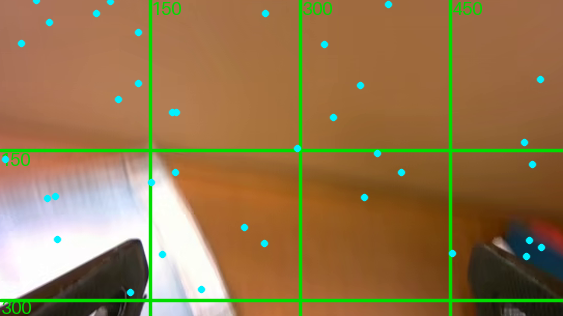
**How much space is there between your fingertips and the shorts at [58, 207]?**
32.1 centimetres

